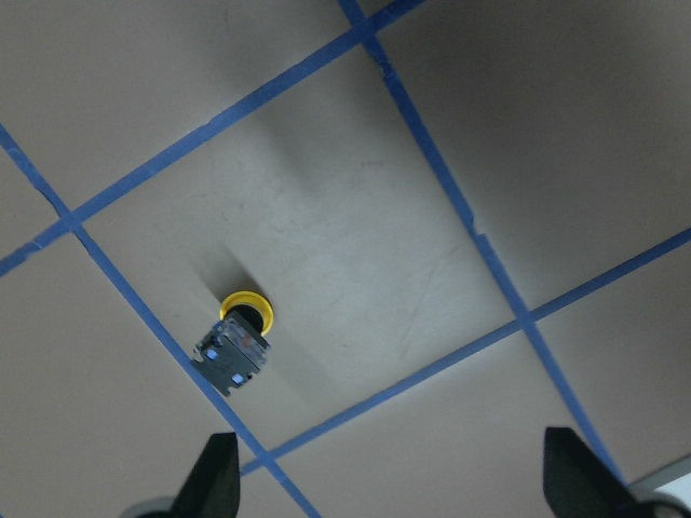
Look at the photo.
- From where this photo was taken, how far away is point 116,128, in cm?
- About 33.0 cm.
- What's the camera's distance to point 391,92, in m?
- About 0.325 m.
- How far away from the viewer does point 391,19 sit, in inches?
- About 12.3 in.
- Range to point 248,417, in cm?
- About 40.4 cm.
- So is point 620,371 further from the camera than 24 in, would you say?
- No.
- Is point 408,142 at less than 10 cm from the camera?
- No.
